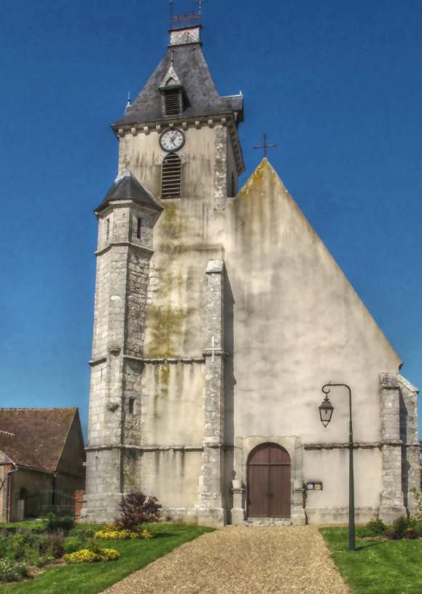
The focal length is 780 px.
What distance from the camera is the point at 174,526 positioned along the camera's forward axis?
24.5 metres

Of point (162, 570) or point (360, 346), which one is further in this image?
point (360, 346)

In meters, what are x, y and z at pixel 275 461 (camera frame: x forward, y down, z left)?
(27.39, 5.74, -2.26)

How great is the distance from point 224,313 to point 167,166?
6737mm

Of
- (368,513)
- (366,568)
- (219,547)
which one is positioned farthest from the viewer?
(368,513)

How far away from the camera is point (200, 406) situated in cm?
2776

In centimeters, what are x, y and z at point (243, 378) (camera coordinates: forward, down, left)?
(2797, 291, -114)

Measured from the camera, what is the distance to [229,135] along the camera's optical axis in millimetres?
31609

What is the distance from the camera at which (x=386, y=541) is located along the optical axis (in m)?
20.5

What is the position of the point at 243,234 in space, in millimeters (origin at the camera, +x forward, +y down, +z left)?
(29484, -2365, -1237)

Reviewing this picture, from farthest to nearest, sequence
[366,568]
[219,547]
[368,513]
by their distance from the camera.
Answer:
[368,513]
[219,547]
[366,568]

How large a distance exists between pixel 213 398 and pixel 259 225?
22.5ft

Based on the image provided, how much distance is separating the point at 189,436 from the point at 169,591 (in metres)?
13.3

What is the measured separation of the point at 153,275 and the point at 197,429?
608 centimetres

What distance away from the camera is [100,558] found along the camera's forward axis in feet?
57.0

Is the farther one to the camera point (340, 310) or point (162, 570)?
point (340, 310)

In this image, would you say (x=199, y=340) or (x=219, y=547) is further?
(x=199, y=340)

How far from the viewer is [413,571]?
15.5 metres

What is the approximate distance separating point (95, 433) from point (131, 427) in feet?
4.20

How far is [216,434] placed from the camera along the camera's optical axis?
26559 millimetres

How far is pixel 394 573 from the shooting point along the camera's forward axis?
15.1m

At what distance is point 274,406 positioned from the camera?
2755cm

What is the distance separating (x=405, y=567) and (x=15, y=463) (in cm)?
1652
